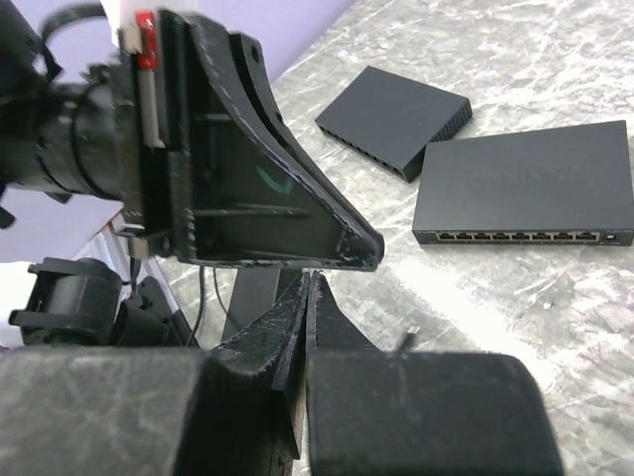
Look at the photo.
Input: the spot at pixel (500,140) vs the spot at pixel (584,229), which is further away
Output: the spot at pixel (500,140)
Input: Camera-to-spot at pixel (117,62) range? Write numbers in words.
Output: fifteen centimetres
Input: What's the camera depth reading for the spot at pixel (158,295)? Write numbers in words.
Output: forty-eight centimetres
